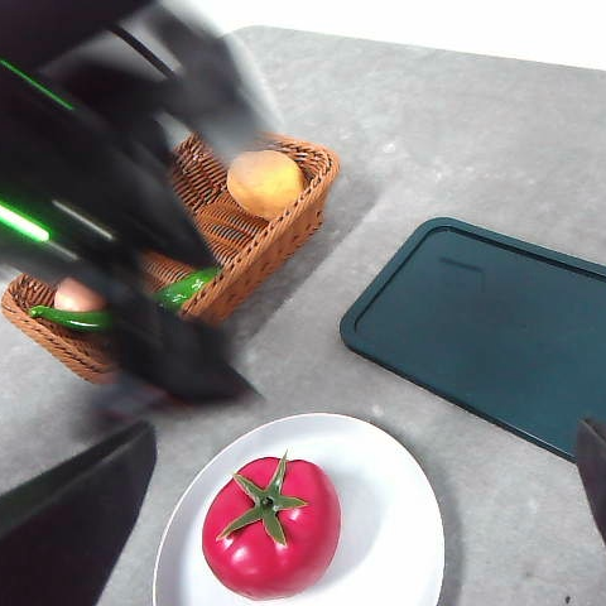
Is it wrong to say the tomato at (272, 527) isn't to the left of the green pepper at (173, 296)?
No.
Is the gripper's left side, from the camera's view, the side facing the green pepper at (173, 296)?
Yes.
If a depth cutoff kept only the closer of the tomato at (272, 527) and the green pepper at (173, 296), would the tomato at (272, 527) be cut out?
No.
If the image is covered over from the top downward, is the green pepper at (173, 296) hidden before the tomato at (272, 527)?
Yes.
